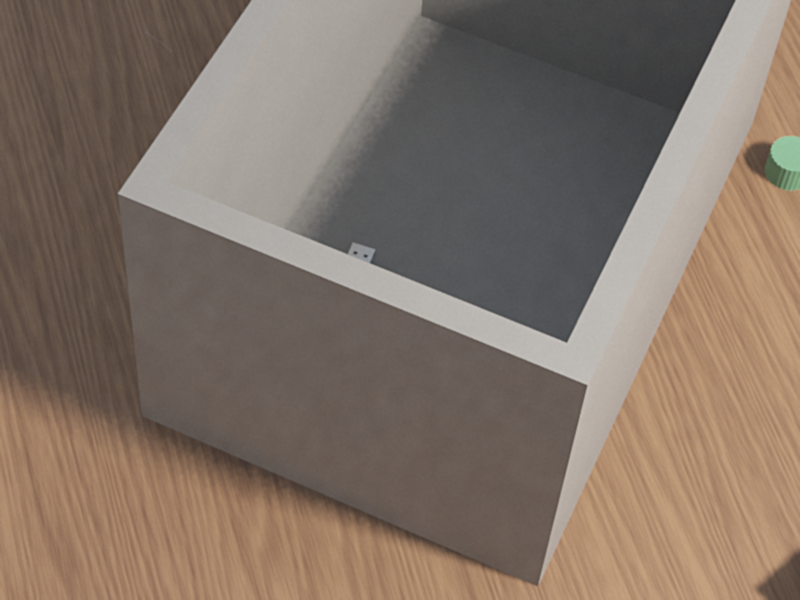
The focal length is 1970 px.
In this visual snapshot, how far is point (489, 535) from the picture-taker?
0.860m

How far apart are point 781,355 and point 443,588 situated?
0.689 ft

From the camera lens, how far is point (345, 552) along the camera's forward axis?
882mm

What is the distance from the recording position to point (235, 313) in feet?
2.653

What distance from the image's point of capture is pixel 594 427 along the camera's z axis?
837 millimetres

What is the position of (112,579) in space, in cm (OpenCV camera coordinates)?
(-12.7, 12.3, 86.9)

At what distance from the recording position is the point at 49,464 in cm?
90.0

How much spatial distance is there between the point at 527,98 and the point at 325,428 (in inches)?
10.41

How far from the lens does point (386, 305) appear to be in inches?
29.73

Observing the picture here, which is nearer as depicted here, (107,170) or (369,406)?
(369,406)

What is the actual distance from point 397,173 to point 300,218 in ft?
0.188

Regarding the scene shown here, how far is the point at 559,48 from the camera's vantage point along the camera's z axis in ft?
3.400

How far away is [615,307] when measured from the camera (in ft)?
2.488

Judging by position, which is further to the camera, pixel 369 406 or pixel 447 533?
pixel 447 533

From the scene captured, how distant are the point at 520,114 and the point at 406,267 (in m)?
0.117

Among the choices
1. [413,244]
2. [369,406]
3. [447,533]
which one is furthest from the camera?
[413,244]

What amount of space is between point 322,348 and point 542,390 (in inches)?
3.89

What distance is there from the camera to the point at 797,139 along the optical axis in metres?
1.011

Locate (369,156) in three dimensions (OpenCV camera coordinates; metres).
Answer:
(-0.016, -0.073, 1.007)

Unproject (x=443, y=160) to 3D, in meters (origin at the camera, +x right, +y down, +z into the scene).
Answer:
(0.022, -0.071, 1.008)

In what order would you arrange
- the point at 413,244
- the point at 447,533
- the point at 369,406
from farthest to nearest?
the point at 413,244 → the point at 447,533 → the point at 369,406

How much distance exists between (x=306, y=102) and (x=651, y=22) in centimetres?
19.0
